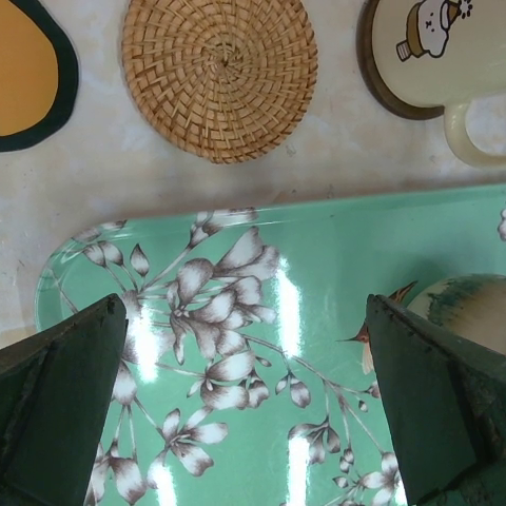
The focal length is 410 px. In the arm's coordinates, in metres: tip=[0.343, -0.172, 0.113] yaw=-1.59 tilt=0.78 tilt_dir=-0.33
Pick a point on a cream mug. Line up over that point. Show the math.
Cream mug: pixel (447, 53)
Spot straight below the gripper: (201, 266)
Offset right in the image ~ 0.111 m
Offset up in the image ~ 0.107 m
Image right, in the arm's axes = (cos(yaw), sin(yaw)) = (cos(-1.59), sin(-1.59)) = (-0.019, -1.000)
Image up, in the arm's axes = (-sin(yaw), cos(yaw)) = (1.000, -0.019)
Move = offset right * image right + offset up * image up = 0.111 * (-0.019, -1.000) + 0.107 * (1.000, -0.019) = (0.105, -0.113) m
Goal = tip + move = (0.343, -0.172) + (0.105, -0.113) = (0.448, -0.285) m
Distance to move = sqrt(0.105**2 + (-0.113)**2) = 0.154 m
Lined up before the move (within 0.02 m)? 0.154 >= 0.02, so no
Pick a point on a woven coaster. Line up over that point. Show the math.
Woven coaster: pixel (220, 71)
Spot straight below the gripper: (201, 266)
Offset right in the image ~ 0.012 m
Offset up in the image ~ 0.106 m
Image right, in the arm's axes = (cos(yaw), sin(yaw)) = (cos(-1.59), sin(-1.59)) = (-0.019, -1.000)
Image up, in the arm's axes = (-sin(yaw), cos(yaw)) = (1.000, -0.019)
Move = offset right * image right + offset up * image up = 0.012 * (-0.019, -1.000) + 0.106 * (1.000, -0.019) = (0.106, -0.014) m
Goal = tip + move = (0.343, -0.172) + (0.106, -0.014) = (0.449, -0.186) m
Distance to move = sqrt(0.106**2 + (-0.014)**2) = 0.107 m
Lined up before the move (within 0.02 m)? 0.107 >= 0.02, so no
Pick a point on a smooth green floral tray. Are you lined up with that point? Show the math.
Smooth green floral tray: pixel (246, 403)
Spot straight below the gripper: (201, 266)
Offset right in the image ~ 0.028 m
Offset up in the image ~ -0.091 m
Image right, in the arm's axes = (cos(yaw), sin(yaw)) = (cos(-1.59), sin(-1.59)) = (-0.019, -1.000)
Image up, in the arm's axes = (-sin(yaw), cos(yaw)) = (1.000, -0.019)
Move = offset right * image right + offset up * image up = 0.028 * (-0.019, -1.000) + (-0.091) * (1.000, -0.019) = (-0.092, -0.026) m
Goal = tip + move = (0.343, -0.172) + (-0.092, -0.026) = (0.251, -0.198) m
Distance to move = sqrt((-0.092)**2 + (-0.026)**2) = 0.096 m
Lined up (within 0.02 m)? 0.096 >= 0.02, so no
